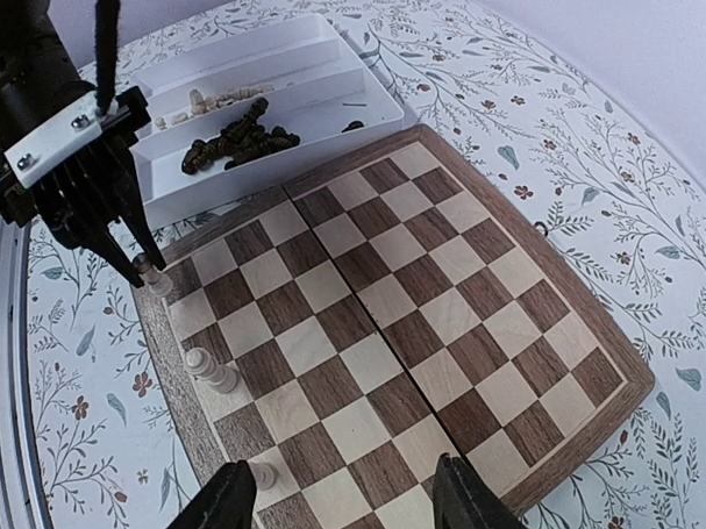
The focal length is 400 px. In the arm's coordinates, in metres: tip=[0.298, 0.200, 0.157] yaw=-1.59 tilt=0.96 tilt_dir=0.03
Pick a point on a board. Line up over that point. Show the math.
Board: pixel (399, 324)
Where the gripper would land: (357, 479)
Gap right in the picture: about 0.029 m
Gap up in the picture: about 0.094 m
Picture right, in the arm's axes = (cos(yaw), sin(yaw)) = (cos(-1.59), sin(-1.59)) = (-0.019, -1.000)
Picture up, in the arm's axes = (-sin(yaw), cos(yaw)) = (1.000, -0.019)
Move = gap right * picture right + gap up * picture up = 0.029 * (-0.019, -1.000) + 0.094 * (1.000, -0.019) = (0.093, -0.031) m
Goal = tip + move = (0.298, 0.200) + (0.093, -0.031) = (0.391, 0.169) m
Length of the move = sqrt(0.093^2 + (-0.031)^2) = 0.098 m
Lined up before the move (within 0.02 m)? 0.098 >= 0.02, so no
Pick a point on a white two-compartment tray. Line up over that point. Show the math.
White two-compartment tray: pixel (327, 90)
Where the gripper would land: (357, 479)
Gap right in the picture: about -0.016 m
Gap up in the picture: about 0.359 m
Picture right, in the arm's axes = (cos(yaw), sin(yaw)) = (cos(-1.59), sin(-1.59)) = (-0.019, -1.000)
Picture up, in the arm's axes = (-sin(yaw), cos(yaw)) = (1.000, -0.019)
Move = gap right * picture right + gap up * picture up = -0.016 * (-0.019, -1.000) + 0.359 * (1.000, -0.019) = (0.359, 0.009) m
Goal = tip + move = (0.298, 0.200) + (0.359, 0.009) = (0.657, 0.209) m
Length of the move = sqrt(0.359^2 + 0.009^2) = 0.359 m
Lined up before the move (within 0.02 m)? 0.359 >= 0.02, so no
